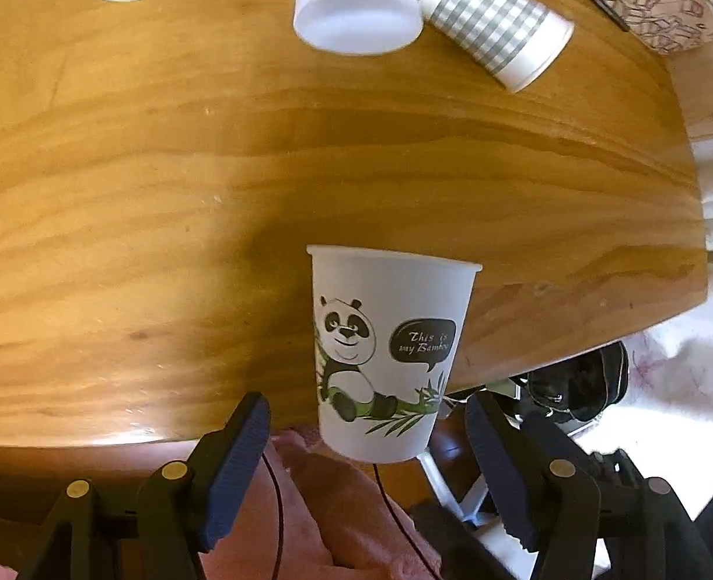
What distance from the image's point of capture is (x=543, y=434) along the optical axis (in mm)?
158

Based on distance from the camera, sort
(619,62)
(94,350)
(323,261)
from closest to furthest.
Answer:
(323,261)
(94,350)
(619,62)

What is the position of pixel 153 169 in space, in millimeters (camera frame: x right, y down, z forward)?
(-99, -59, 148)

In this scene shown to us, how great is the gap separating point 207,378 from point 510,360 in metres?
0.180

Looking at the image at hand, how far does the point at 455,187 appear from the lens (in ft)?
0.648

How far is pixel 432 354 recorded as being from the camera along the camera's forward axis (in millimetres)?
123

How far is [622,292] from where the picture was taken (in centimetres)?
25.6

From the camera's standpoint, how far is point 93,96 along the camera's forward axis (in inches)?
5.24

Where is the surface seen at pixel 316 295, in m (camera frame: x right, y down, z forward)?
(-0.014, 0.002, 0.127)

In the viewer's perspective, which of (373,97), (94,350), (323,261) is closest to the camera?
(323,261)

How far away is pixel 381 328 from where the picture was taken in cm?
11.7

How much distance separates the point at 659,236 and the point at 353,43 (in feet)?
1.174

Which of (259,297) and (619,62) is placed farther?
(619,62)

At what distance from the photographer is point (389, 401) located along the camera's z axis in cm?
12.5

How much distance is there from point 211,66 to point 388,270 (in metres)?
0.149

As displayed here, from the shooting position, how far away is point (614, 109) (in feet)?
0.840

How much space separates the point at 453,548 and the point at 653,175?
41.2 centimetres

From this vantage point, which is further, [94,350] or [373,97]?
[373,97]

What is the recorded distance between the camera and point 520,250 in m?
0.214

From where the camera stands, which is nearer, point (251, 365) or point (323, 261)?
point (323, 261)

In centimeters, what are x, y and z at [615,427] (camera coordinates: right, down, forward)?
(60.6, 31.6, 63.3)

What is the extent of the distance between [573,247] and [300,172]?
0.657ft

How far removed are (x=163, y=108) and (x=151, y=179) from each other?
3.9 cm
